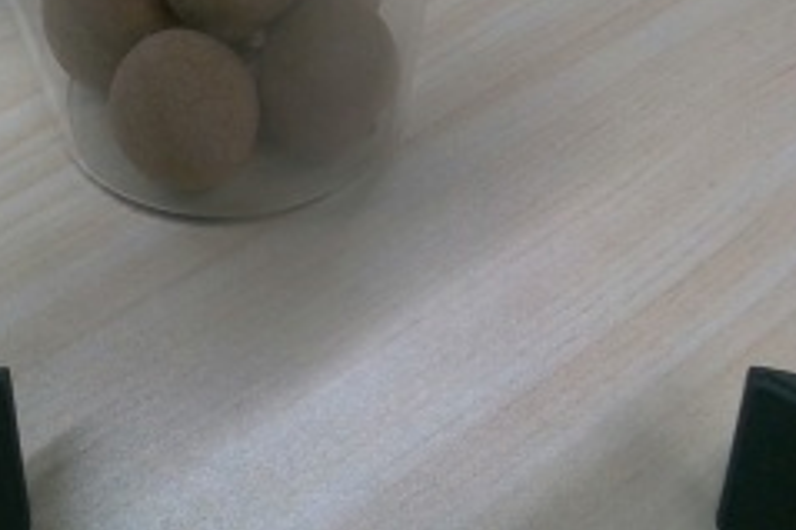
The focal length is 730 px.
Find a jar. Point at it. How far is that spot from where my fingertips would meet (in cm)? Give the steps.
Where the fingertips would meet: pixel (361, 395), depth ≈ 11.4 cm
Jar: pixel (224, 55), depth ≈ 9.6 cm
Ahead = object depth - fingertip depth = 9.6 - 11.4 = -1.8 cm
Right of the fingertips ≈ -2.0 cm
Down from the fingertips ≈ -4.6 cm
Straight-line distance = √(ahead² + right² + down²) = √((-1.8)² + (-2.0)² + (-4.6)²) = 5.3 cm
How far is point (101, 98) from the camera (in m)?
0.106
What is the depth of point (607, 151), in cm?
12.9
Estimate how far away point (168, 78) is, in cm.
9.8
